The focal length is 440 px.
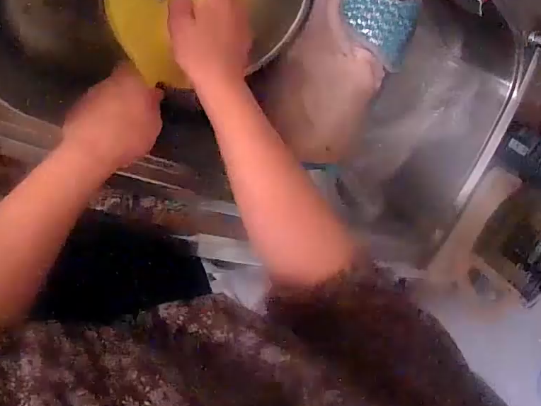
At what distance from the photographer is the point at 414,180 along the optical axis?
0.678 metres

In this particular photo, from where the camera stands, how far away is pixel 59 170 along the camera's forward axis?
25.5 centimetres

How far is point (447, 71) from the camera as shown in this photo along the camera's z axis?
24.55 inches

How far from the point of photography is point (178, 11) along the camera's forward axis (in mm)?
340

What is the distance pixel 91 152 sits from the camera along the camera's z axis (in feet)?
0.888

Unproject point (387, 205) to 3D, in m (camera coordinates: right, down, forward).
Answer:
(0.190, 0.010, 0.689)

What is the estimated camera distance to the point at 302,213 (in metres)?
0.357

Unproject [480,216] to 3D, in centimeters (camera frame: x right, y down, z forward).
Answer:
(35.8, 3.9, 68.1)

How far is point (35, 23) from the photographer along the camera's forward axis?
378 mm

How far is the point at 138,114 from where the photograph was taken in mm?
314

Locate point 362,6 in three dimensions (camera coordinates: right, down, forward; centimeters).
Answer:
(10.3, -19.5, 41.3)

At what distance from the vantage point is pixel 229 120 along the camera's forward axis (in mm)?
353
